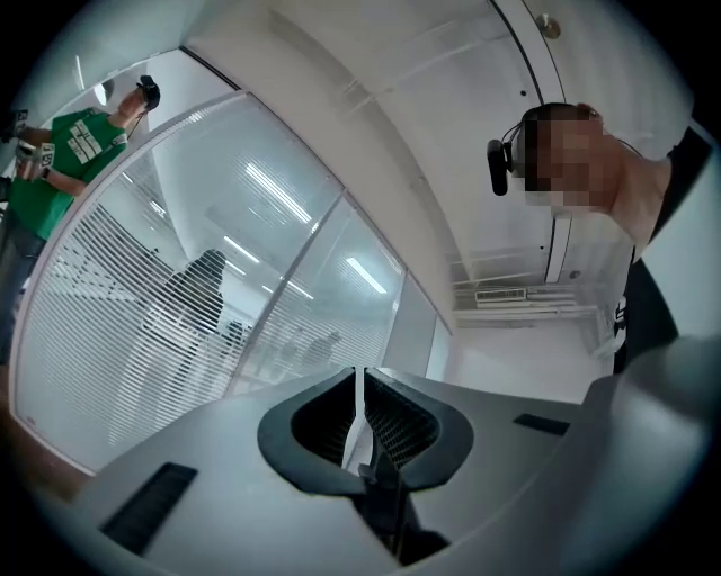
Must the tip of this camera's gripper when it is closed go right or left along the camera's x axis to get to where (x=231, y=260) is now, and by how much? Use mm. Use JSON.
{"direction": "left", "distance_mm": 554}

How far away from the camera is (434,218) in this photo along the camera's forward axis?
2.058 metres

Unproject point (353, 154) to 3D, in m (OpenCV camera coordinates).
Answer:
(-0.050, -1.081, 1.173)

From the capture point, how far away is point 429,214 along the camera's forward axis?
2.027 meters

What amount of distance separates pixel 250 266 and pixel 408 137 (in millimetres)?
1811

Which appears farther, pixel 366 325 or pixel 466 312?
pixel 466 312

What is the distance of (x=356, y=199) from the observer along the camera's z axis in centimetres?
116.9

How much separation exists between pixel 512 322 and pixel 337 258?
3411 millimetres

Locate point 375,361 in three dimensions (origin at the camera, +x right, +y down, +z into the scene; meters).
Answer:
(0.125, 0.569, 1.233)

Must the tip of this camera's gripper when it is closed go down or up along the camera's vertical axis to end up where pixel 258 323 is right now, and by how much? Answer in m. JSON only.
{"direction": "down", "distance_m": 0.108}

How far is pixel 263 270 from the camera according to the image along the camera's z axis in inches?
28.42

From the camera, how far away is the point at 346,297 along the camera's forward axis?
1070 millimetres

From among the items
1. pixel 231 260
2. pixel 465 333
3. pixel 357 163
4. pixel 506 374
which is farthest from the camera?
pixel 465 333

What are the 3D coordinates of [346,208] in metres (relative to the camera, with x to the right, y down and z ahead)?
(-0.090, -0.552, 1.123)

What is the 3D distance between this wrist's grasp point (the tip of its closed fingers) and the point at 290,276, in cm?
79.0

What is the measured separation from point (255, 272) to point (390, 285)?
1.045 m

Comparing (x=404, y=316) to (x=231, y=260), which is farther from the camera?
(x=404, y=316)

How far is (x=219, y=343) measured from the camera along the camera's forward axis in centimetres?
55.7

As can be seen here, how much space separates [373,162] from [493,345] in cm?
342.0

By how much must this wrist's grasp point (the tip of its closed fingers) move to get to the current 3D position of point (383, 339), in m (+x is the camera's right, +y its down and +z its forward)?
(0.186, 0.363, 1.210)

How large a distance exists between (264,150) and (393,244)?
1194mm

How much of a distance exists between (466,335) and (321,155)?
356.1cm

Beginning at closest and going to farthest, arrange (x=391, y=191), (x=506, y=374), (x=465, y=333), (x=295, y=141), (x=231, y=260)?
1. (x=231, y=260)
2. (x=295, y=141)
3. (x=391, y=191)
4. (x=506, y=374)
5. (x=465, y=333)

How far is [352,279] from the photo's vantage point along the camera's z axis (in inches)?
43.98

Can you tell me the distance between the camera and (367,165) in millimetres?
1306

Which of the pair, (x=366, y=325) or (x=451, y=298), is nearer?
(x=366, y=325)

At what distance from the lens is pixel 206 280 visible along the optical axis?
546 mm
